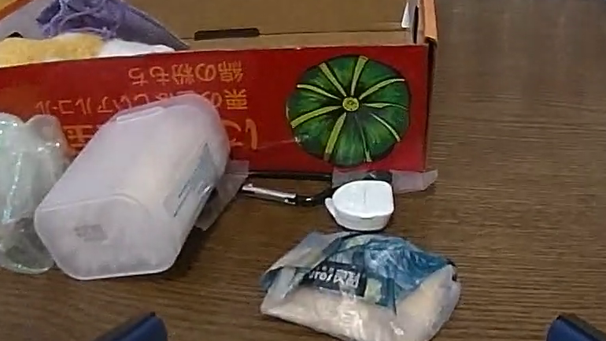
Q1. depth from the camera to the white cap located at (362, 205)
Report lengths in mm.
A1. 259 mm.

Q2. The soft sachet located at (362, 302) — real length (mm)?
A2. 66 mm.

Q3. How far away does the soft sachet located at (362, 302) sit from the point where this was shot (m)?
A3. 0.202 m.

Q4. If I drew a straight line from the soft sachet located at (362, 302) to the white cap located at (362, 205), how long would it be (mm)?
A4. 65 mm.

